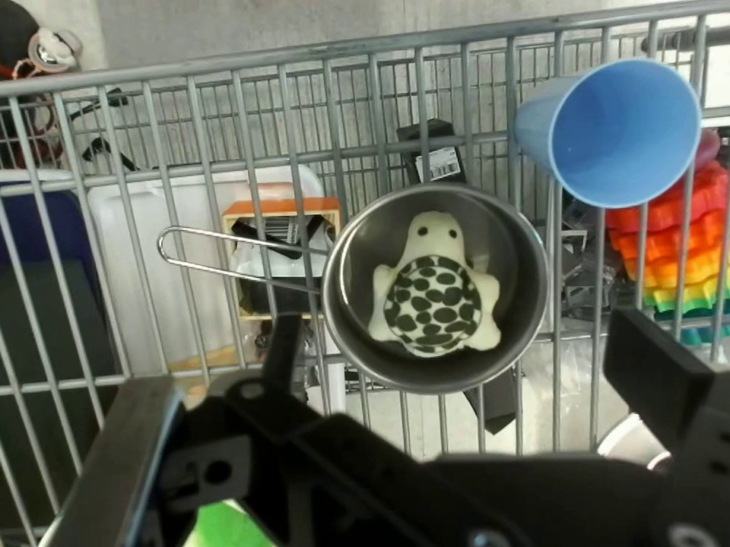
I'd like to know which is nearer the camera: the small metal pot at <516, 254> or the blue cup at <620, 130>. Tell me briefly.
=> Pretty sure it's the blue cup.
Distance from camera to the spotted turtle plush at <433, 289> minus distance to pixel <622, 315>: what is it? Tell me briefly.
=> The gap is 0.117 meters.
Could you tell me how far apart the spotted turtle plush at <433, 289> and the blue cup at <620, 130> really are? Tell me briefly.
=> About 0.106 meters apart.
From the camera's point of view, is pixel <211, 444> more than 0.09 meters away? Return a boolean.
=> True
I need to know if pixel <484, 316> is closer than 0.2 meters to the camera. Return a boolean.
=> False
Which is nearer to the camera, would you say: pixel <302, 42> or pixel <33, 416>? Tell me briefly.
=> Pixel <33, 416> is closer to the camera.
Between pixel <600, 523> and pixel <397, 358>, what's closest to the camera? Tell me briefly.
=> I'd say pixel <600, 523>.
